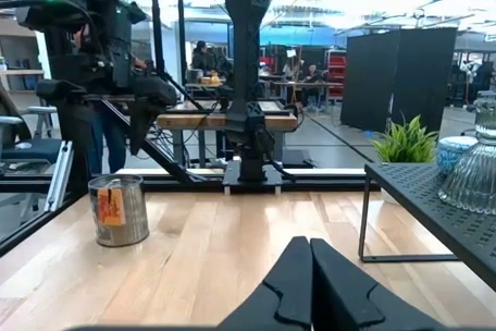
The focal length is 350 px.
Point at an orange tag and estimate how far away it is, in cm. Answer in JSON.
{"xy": [111, 213], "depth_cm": 50.4}
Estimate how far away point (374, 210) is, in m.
0.677
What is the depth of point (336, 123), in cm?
480.5
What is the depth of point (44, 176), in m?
0.761
